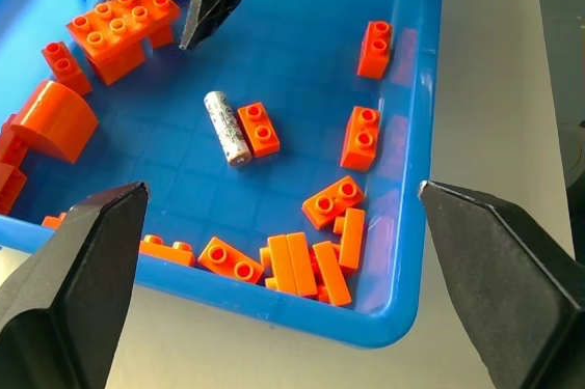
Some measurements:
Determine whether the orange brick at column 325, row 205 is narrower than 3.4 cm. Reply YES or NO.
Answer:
YES
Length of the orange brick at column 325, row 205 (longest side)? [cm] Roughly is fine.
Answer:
3
